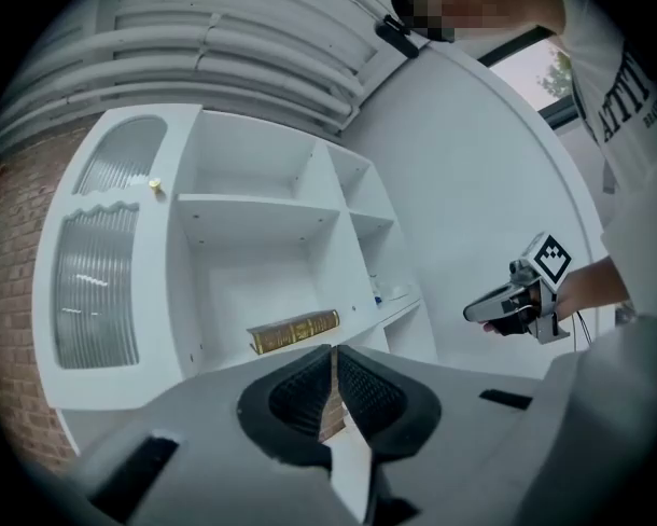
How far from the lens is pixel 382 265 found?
674mm

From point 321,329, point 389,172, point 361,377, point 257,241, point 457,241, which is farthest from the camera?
point 389,172

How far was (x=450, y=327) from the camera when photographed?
74.6 centimetres

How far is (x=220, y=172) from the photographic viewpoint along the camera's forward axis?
19.86 inches

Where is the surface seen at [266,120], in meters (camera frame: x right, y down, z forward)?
(-0.426, -0.975, 0.868)

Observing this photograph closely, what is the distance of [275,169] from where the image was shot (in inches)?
23.44

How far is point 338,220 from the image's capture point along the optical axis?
45.6 centimetres

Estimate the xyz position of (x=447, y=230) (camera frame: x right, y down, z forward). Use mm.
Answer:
(641, -181, 752)

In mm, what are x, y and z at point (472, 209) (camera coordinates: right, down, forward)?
(725, -275, 640)

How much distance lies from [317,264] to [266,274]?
0.174 meters

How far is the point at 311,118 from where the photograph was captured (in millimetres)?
1155

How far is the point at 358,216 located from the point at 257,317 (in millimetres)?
439

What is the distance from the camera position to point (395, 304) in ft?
1.521

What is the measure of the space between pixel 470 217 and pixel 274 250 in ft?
3.062

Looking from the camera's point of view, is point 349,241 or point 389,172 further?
point 389,172

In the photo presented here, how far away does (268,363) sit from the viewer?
8.0 centimetres

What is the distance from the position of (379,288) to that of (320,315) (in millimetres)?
277

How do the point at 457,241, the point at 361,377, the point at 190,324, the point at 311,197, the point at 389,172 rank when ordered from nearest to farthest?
the point at 361,377 < the point at 190,324 < the point at 311,197 < the point at 457,241 < the point at 389,172

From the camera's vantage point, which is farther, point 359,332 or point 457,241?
point 457,241

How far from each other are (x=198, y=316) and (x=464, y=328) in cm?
115.2

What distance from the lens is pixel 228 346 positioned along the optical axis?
0.383m

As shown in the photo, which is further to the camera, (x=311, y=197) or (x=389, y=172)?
(x=389, y=172)

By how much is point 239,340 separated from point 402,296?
0.528 meters
